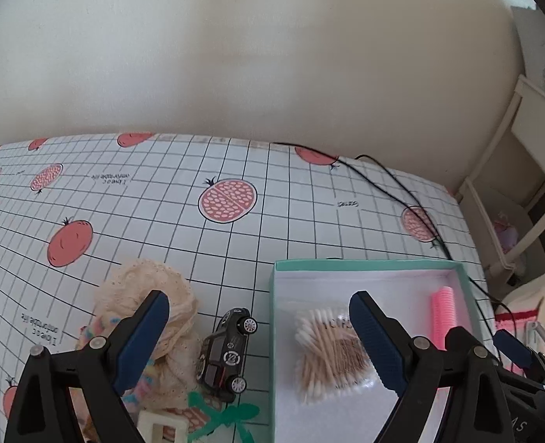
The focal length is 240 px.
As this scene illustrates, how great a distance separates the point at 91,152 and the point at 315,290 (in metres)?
0.388

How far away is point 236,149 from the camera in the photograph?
1.062 feet

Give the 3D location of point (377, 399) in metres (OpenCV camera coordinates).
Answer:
(0.093, 0.150, 0.148)

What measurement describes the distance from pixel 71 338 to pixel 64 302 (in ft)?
0.129

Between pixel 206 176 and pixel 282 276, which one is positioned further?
pixel 206 176

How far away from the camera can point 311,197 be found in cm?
28.6

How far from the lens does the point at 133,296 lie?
0.491ft

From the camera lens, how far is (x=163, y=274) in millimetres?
176

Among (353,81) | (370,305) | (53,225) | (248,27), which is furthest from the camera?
(353,81)

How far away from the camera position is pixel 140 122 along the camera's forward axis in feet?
1.269

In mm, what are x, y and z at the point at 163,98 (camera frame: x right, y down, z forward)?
(-189, -221, 352)

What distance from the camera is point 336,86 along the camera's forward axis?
0.325m

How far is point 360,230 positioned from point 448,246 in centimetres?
14.6

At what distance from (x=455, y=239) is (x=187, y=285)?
1.175ft

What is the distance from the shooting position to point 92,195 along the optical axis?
24.6cm

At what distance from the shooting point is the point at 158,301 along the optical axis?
9.1 cm

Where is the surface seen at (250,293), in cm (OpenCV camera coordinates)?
(-1.9, 6.4, 20.3)

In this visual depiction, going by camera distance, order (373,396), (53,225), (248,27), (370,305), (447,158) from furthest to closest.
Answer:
(447,158) > (248,27) > (53,225) > (373,396) > (370,305)

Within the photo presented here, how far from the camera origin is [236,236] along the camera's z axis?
0.238 m

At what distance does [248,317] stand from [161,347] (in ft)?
0.219

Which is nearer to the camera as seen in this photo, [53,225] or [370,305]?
[370,305]

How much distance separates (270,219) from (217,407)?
0.621 feet
